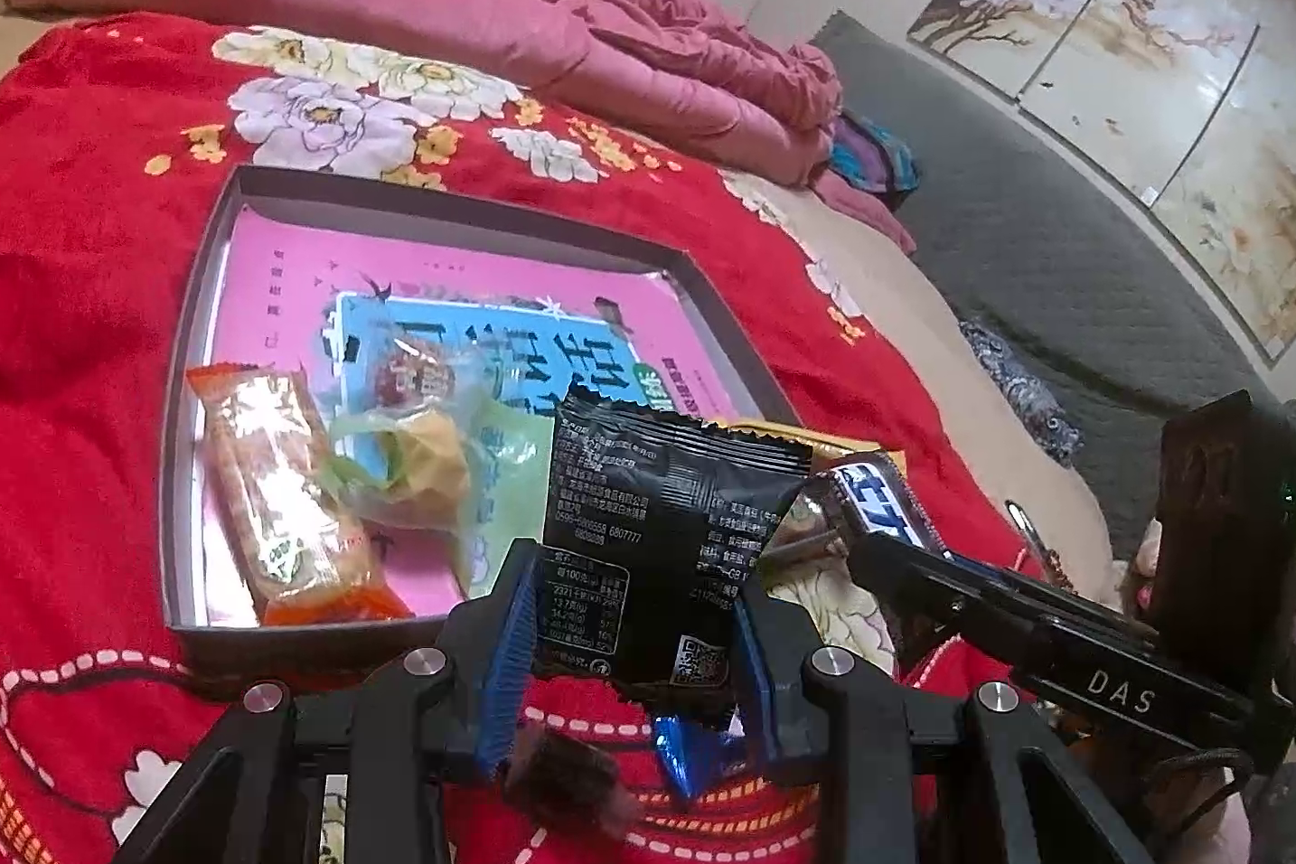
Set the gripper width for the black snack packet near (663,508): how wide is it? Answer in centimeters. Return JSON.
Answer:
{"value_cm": 4.0}
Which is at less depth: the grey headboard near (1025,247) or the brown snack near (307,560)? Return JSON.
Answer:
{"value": "brown snack"}
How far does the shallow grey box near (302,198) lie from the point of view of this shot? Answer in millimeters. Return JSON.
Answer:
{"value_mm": 237}
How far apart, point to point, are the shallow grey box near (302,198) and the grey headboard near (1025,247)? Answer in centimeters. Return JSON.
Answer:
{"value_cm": 163.0}
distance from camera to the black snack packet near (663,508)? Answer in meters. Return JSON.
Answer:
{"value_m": 0.102}
